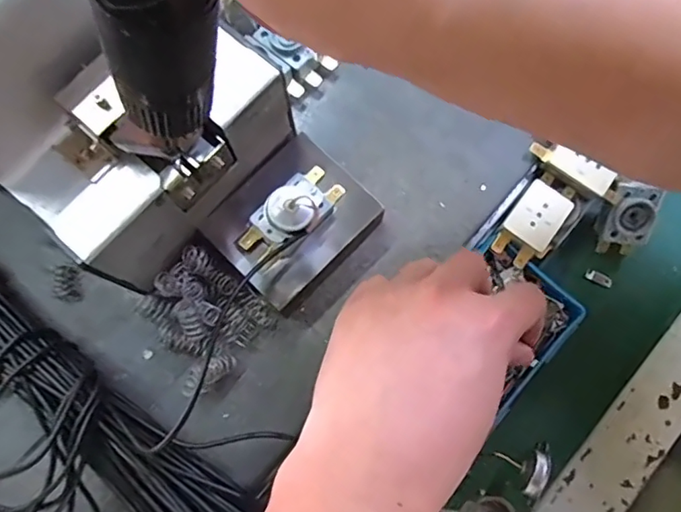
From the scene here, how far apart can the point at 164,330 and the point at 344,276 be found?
105 mm

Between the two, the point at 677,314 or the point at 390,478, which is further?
the point at 677,314

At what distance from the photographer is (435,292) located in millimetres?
227

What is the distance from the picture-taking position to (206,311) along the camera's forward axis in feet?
0.95

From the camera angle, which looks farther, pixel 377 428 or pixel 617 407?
pixel 617 407

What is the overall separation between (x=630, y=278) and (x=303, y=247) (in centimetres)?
21.1

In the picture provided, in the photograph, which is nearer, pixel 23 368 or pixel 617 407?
pixel 23 368

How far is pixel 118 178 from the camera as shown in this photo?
0.24 m

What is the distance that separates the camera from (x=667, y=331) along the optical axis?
1.084 feet

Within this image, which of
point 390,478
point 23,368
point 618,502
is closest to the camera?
point 390,478

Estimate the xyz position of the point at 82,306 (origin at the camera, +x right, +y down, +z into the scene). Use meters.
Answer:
(-0.150, 0.029, 0.311)

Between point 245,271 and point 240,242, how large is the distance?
16mm

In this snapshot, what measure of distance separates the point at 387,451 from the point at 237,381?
0.13 metres

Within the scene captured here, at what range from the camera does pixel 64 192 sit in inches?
9.35

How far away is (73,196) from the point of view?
237mm

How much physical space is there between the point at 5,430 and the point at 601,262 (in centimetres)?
37.4

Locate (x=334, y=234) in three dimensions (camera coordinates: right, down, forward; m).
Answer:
(-0.003, -0.012, 0.290)

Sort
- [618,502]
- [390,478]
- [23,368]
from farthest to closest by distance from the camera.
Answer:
[618,502], [23,368], [390,478]

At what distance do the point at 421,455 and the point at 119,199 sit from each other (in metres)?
0.17

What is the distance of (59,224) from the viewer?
0.763ft

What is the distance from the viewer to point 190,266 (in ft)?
0.95

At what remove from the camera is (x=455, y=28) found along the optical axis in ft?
0.46

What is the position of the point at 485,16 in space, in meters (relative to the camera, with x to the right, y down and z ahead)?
(0.039, -0.064, 0.143)
